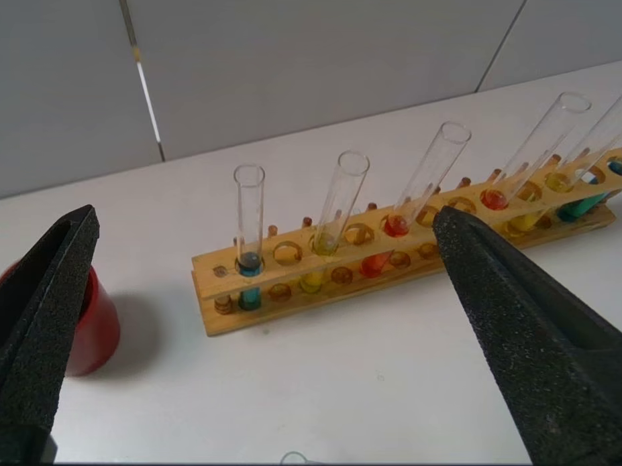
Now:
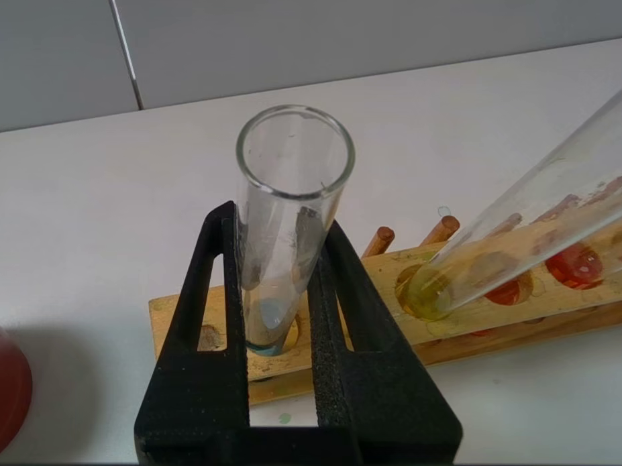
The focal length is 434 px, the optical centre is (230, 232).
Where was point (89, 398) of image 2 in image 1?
[153, 330]
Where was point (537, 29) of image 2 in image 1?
[413, 93]
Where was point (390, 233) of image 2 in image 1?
[309, 220]
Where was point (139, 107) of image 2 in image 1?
[163, 159]
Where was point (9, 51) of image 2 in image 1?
[88, 134]
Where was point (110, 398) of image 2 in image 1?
[165, 329]
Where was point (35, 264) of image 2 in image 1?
[109, 260]
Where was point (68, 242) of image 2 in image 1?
[128, 246]
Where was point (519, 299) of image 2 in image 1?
[366, 243]
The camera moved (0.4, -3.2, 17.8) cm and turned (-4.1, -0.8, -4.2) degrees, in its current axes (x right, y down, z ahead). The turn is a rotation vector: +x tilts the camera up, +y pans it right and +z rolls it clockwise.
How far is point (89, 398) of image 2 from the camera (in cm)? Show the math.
Same point in image 1: (153, 330)
Lens distortion: small
Corrected for the turn = (153, 330) rotated by (4.1, 0.8, 4.2) degrees = (154, 292)
Disparity in y = 292 - 398 = -106 px
Pixels from centre = 292 - 232 = 60 px
Depth = (focal length * move down - pixels from centre * move ahead) / disparity = (434 * (-3.2) - 60 * 17.8) / (-106) = (-1388.8 - 1068) / (-106) = -2456.8 / (-106) = 23.2 cm
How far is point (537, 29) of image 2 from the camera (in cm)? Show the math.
Same point in image 1: (413, 93)
Lens distortion: small
Corrected for the turn = (413, 93) rotated by (4.1, 0.8, 4.2) degrees = (436, 72)
Disparity in x = 436 - 537 = -101 px
Pixels from centre = 436 - 230 = 206 px
Depth = (focal length * move right - pixels from centre * move ahead) / disparity = (434 * 0.4 - 206 * 17.8) / (-101) = (173.6 - 3666.8) / (-101) = -3493.2 / (-101) = 34.6 cm
